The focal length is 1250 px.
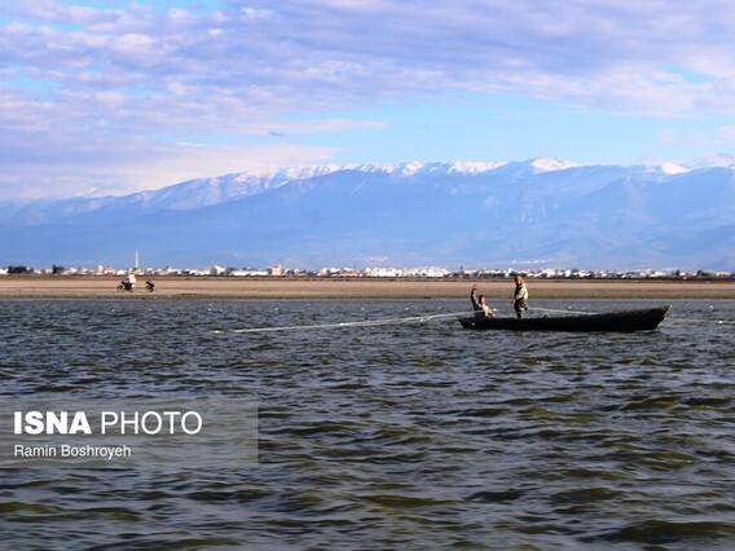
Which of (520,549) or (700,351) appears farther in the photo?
(700,351)

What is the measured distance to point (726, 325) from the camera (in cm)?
5263

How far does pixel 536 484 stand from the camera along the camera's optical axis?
15382 millimetres

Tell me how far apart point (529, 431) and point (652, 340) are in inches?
913

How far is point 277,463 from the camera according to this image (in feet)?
54.9

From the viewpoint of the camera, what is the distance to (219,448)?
17.8 metres

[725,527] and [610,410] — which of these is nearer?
[725,527]

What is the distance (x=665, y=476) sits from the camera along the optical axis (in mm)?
15915

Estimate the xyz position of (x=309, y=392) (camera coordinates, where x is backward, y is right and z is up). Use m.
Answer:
(-25.09, -1.15, -2.34)

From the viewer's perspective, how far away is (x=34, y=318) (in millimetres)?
58572

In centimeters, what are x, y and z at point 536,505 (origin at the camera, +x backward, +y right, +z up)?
(-1436, 194, -263)

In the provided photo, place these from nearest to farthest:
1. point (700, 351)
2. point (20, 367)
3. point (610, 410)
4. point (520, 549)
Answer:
1. point (520, 549)
2. point (610, 410)
3. point (20, 367)
4. point (700, 351)

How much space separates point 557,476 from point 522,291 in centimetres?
3090

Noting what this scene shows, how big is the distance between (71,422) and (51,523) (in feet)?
22.5

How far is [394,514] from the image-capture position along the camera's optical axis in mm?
13958

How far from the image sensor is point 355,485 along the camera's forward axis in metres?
15.4

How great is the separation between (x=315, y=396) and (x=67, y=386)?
5.37m

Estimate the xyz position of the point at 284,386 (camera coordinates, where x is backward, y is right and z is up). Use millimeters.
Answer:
(-26461, -1759, -2333)

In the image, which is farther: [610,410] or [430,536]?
[610,410]

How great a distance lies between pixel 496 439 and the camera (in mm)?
18821

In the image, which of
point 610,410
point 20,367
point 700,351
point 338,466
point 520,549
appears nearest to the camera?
point 520,549

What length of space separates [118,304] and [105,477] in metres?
63.2

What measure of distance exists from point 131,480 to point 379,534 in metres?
3.94
